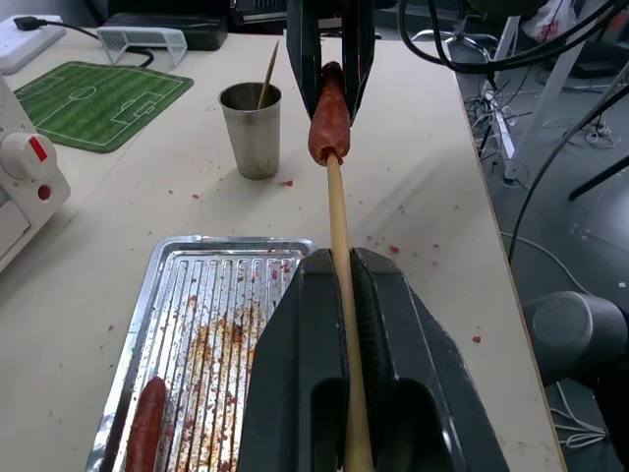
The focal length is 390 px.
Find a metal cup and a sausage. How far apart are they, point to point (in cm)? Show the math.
Metal cup: pixel (252, 128), depth ~ 35.6 cm
Sausage: pixel (328, 137), depth ~ 13.4 cm
Difference across the image ~ 8.8 cm
Depth difference = 35.6 - 13.4 = 22.2 cm
Total distance = sqrt(difference across the image**2 + depth difference**2) = sqrt(8.8**2 + 22.2**2) = 23.9 cm
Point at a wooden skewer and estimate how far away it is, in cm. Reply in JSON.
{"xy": [357, 435], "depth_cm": 6.5}
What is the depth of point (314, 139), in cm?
13.8
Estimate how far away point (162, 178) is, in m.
0.409
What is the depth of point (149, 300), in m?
0.287
